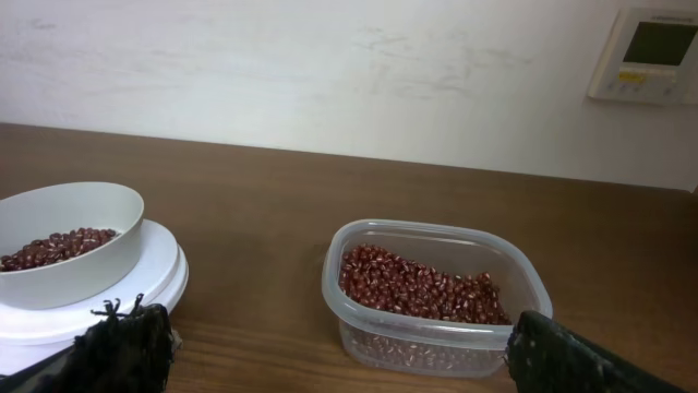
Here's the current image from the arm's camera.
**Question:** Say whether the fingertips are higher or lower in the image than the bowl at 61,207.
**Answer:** lower

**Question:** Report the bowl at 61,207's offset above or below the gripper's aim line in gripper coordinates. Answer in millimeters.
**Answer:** down: 66 mm

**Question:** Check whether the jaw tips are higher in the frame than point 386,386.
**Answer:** yes

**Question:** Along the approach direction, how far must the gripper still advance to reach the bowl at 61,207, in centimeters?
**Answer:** 20.2 cm

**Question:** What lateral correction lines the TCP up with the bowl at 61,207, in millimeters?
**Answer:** left: 252 mm

